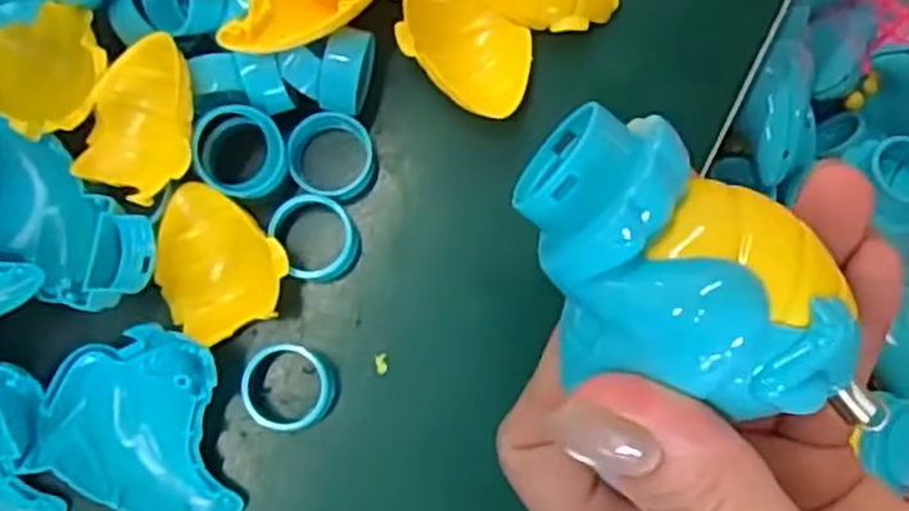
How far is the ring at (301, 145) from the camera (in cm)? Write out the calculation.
Endpoints: (332, 111), (332, 198)
Actual span ≈ 2.6 cm
Apparent span = 198 - 111 = 87 px
Focal length ≈ 830 px
Distance from the camera = focal length × actual span / apparent span = 830 × 2.6 / 87 = 24.8 cm
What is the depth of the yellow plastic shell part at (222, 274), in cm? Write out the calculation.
Endpoints: (205, 184), (206, 347)
Actual span ≈ 4.7 cm
Apparent span = √((206 - 205)² + (347 - 184)²) = 163 px
Distance from the camera = focal length × actual span / apparent span = 830 × 4.7 / 163 = 23.9 cm
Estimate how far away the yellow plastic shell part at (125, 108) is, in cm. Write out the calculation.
Endpoints: (172, 37), (128, 199)
Actual span ≈ 4.8 cm
Apparent span = √((172 - 128)² + (199 - 37)²) = 168 px
Distance from the camera = focal length × actual span / apparent span = 830 × 4.8 / 168 = 23.7 cm
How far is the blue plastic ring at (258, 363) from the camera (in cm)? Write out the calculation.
Endpoints: (239, 386), (336, 386)
Actual span ≈ 2.8 cm
Apparent span = 336 - 239 = 97 px
Distance from the camera = focal length × actual span / apparent span = 830 × 2.8 / 97 = 24.0 cm
